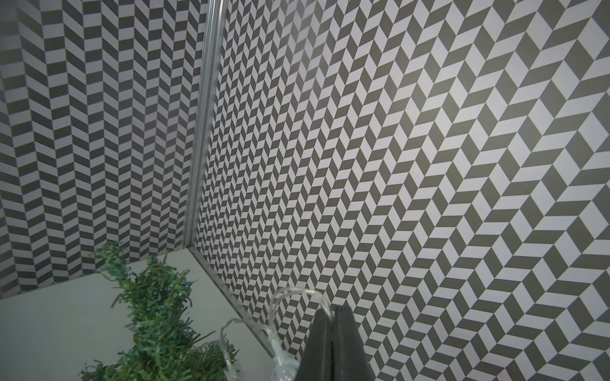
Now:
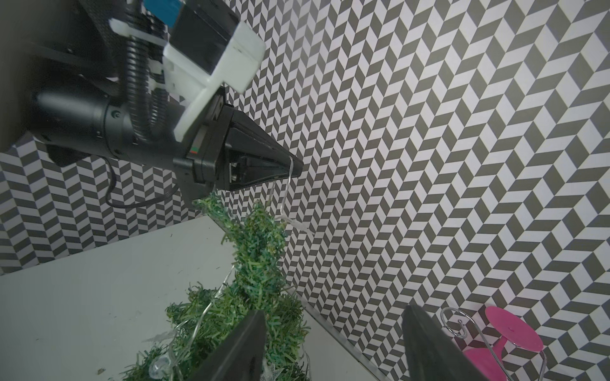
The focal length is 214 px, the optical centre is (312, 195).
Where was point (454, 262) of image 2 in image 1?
[444, 341]
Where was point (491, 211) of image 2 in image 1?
[484, 290]
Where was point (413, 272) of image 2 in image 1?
[398, 346]
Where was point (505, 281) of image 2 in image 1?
[503, 373]
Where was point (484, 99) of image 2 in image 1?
[474, 167]
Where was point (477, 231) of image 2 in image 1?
[469, 310]
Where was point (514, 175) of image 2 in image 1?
[509, 253]
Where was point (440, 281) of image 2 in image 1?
[429, 361]
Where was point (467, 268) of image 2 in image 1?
[458, 351]
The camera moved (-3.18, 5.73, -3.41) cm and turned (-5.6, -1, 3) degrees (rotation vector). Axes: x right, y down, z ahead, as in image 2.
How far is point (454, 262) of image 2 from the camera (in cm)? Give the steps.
In image 1: (444, 341)
Lens distortion: small, but non-square pixels can throw off triangulation
Estimated depth ~ 38.4 cm
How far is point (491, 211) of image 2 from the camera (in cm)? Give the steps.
In image 1: (484, 290)
Lens distortion: small, but non-square pixels can throw off triangulation
Estimated depth ~ 33.9 cm
